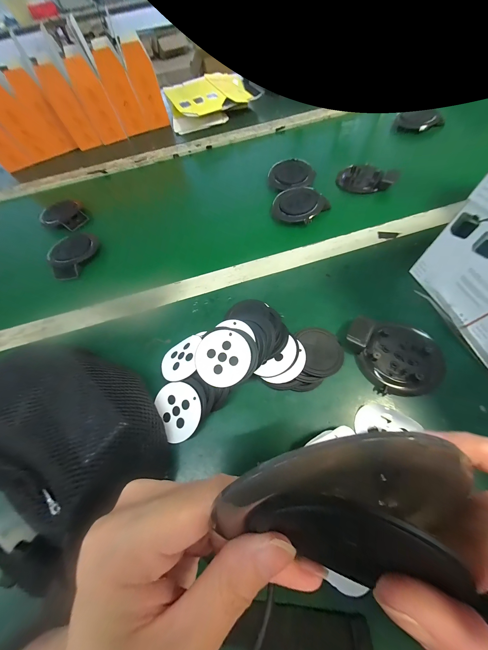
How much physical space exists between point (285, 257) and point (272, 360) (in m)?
0.176

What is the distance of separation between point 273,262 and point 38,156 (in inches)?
27.20

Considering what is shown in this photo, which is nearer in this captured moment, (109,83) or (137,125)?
(109,83)

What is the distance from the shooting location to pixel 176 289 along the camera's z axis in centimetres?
32.6

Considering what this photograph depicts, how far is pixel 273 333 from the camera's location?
247 millimetres

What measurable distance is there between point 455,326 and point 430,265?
8.1cm

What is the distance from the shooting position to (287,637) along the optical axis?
15.8 centimetres

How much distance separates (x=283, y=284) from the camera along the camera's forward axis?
31.3cm

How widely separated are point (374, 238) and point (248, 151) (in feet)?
1.377

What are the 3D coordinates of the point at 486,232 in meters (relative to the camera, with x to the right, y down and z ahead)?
(0.236, -0.090, 0.206)

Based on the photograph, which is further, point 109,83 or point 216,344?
point 109,83

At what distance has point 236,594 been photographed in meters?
0.069

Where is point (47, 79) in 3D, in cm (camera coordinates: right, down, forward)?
(-44.1, -55.3, 47.7)

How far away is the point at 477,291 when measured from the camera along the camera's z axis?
230mm

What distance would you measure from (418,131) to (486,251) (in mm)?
495

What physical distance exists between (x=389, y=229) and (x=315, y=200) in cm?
13.1

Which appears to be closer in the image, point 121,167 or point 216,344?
point 216,344

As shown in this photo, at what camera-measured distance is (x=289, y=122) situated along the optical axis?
539 millimetres

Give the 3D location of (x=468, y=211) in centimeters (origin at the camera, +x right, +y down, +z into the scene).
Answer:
(22.7, -11.5, 21.4)

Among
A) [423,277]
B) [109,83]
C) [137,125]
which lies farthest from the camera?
[137,125]

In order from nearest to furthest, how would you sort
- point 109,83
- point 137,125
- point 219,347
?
1. point 219,347
2. point 109,83
3. point 137,125

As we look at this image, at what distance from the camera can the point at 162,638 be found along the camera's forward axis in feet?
0.222

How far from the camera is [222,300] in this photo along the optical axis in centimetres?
31.2
